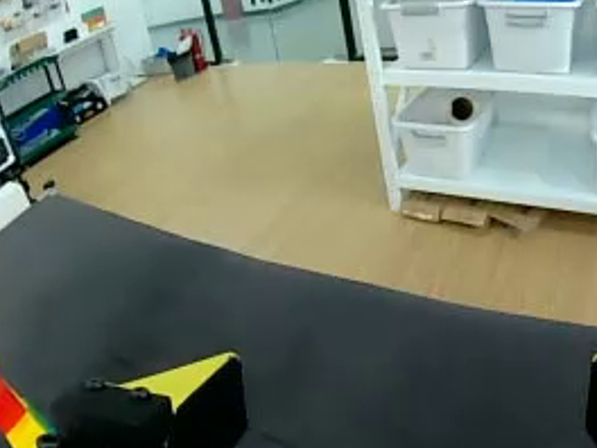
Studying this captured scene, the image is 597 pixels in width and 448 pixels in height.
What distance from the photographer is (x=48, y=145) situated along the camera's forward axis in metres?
3.600

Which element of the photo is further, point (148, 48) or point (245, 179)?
point (148, 48)

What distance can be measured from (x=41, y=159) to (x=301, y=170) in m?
2.578

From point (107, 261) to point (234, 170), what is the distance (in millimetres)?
1900

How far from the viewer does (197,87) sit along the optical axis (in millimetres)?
3965

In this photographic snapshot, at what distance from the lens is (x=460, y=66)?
1360 mm

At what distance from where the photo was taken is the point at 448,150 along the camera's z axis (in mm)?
1557

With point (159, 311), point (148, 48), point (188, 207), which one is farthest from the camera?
point (148, 48)

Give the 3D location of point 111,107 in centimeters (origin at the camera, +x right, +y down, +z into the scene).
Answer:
(-182.4, -103.8, 421.7)

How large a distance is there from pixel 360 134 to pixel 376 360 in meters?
2.177

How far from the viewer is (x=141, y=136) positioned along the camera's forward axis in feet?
10.845

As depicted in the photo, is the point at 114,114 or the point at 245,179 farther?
the point at 114,114

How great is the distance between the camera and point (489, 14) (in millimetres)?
1197

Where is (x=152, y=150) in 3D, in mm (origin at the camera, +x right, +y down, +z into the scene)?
(-979, -458, 3033)

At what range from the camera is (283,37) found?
396.8cm

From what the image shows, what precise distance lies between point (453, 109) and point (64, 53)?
12.992 ft

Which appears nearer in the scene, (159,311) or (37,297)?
(159,311)

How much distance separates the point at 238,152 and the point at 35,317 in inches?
84.87

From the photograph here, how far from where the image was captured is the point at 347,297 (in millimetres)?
456

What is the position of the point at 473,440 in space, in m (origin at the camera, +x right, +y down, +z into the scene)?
(0.115, 0.157, 0.299)

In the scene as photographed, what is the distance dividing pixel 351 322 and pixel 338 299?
0.033m

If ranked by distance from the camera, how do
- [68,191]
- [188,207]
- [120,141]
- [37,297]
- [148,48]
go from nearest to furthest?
[37,297]
[188,207]
[68,191]
[120,141]
[148,48]

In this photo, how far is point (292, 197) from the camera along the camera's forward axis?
83.89 inches
